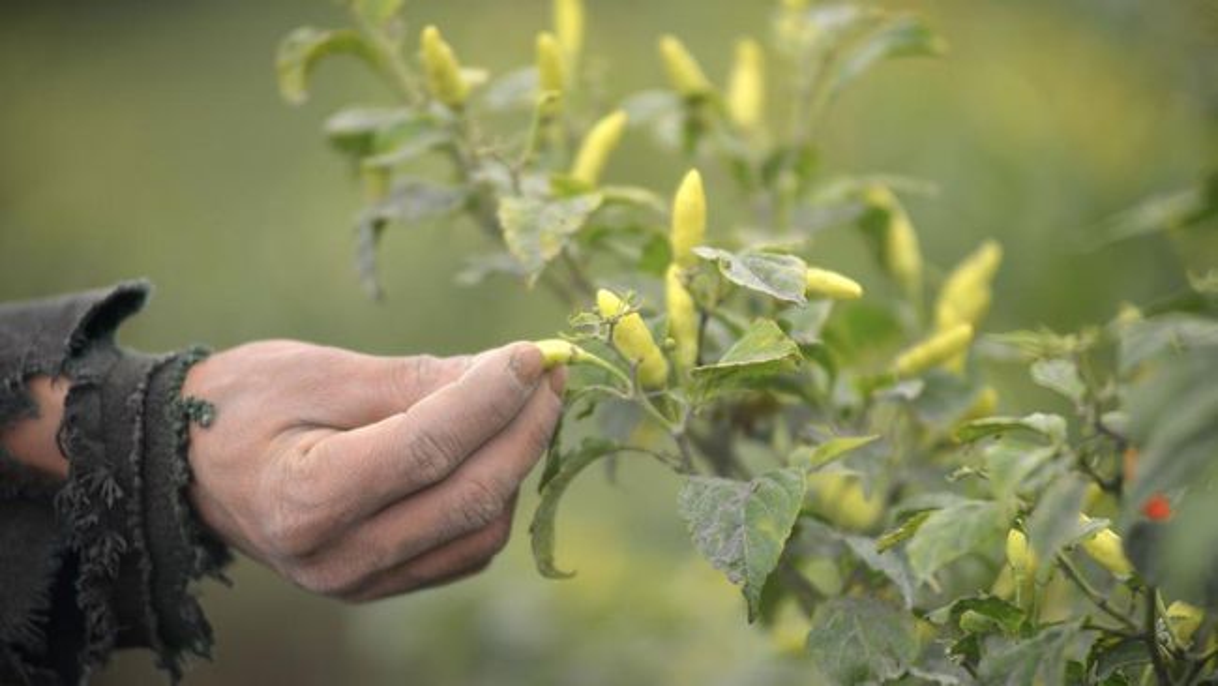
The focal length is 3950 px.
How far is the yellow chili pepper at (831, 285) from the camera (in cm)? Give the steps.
Endpoints: (805, 281), (863, 289)
Actual span ≈ 2.3 cm
Span in pixels = √((863 − 805)² + (289 − 281)²) = 59 px
Distance = focal length × actual span ÷ span in pixels = 3950 × 2.3 ÷ 59 = 154.0 cm
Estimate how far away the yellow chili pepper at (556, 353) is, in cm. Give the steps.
Endpoints: (538, 350), (580, 351)
Actual span ≈ 1.7 cm
Span in pixels = √((580 − 538)² + (351 − 350)²) = 42 px
Distance = focal length × actual span ÷ span in pixels = 3950 × 1.7 ÷ 42 = 159.9 cm
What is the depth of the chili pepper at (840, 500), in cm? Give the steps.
Endpoints: (809, 478), (878, 519)
Actual span ≈ 3.5 cm
Span in pixels = √((878 − 809)² + (519 − 478)²) = 80 px
Distance = focal length × actual span ÷ span in pixels = 3950 × 3.5 ÷ 80 = 172.8 cm
